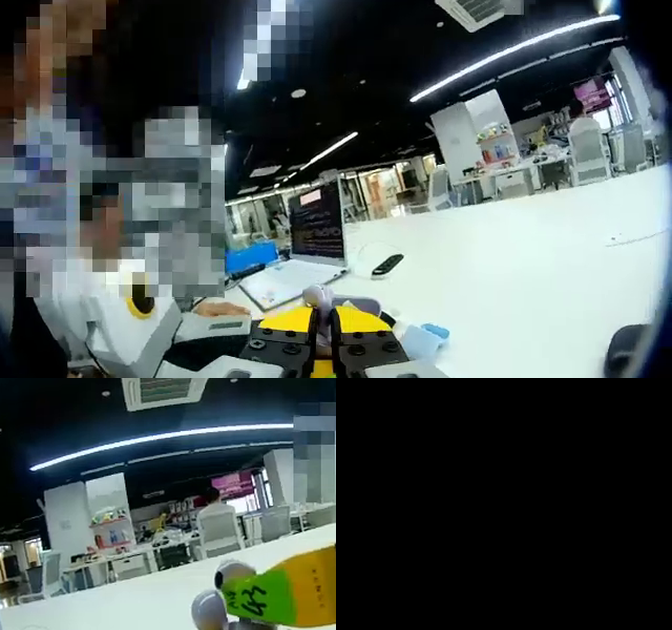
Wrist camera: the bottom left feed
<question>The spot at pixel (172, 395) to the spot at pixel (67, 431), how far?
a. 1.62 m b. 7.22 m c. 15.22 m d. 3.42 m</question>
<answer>a.</answer>
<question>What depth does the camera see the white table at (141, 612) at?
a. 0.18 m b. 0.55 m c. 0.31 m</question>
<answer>b.</answer>
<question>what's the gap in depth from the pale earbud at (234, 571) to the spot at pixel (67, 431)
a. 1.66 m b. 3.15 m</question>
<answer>b.</answer>
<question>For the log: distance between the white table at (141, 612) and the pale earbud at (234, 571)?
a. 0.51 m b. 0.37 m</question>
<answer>a.</answer>
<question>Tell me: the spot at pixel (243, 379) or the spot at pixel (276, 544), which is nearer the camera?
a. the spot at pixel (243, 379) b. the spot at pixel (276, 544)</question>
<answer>b.</answer>
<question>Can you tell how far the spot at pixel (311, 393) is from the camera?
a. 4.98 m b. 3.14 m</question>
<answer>b.</answer>
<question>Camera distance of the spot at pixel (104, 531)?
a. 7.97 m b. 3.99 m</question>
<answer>b.</answer>
